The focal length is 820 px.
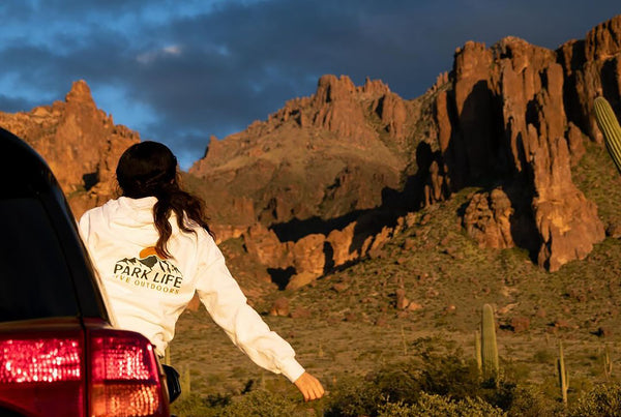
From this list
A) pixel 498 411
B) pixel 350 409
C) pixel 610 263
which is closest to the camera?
pixel 498 411

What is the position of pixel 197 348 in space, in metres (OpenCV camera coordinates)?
(-8.52, 10.51, 61.84)

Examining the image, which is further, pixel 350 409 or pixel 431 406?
pixel 350 409

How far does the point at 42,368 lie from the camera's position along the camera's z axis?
5.89 ft

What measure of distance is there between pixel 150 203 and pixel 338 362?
4913 centimetres

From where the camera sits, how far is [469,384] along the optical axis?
84.0ft

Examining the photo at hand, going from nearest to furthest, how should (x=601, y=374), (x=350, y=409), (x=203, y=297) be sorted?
(x=203, y=297)
(x=350, y=409)
(x=601, y=374)

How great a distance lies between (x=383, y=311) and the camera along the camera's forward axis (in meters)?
73.3

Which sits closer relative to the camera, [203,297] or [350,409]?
[203,297]

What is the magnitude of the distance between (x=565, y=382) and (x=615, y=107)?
52.0m

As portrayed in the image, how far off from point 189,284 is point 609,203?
75857 millimetres

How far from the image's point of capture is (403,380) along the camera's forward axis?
1033 inches

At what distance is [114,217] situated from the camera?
12.0 feet

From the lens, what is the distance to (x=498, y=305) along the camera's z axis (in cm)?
6788

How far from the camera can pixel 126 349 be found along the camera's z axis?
1.95 metres

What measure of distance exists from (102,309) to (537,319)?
214 ft

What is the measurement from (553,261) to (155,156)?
7022cm

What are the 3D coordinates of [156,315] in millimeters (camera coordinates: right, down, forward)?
(-683, 474, 3656)

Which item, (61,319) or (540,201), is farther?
(540,201)

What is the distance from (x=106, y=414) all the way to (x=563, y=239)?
72.3 meters

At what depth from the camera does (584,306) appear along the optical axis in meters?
64.1

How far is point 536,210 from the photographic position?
7250 centimetres

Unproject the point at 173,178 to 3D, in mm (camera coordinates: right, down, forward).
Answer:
(-664, -145, 3980)
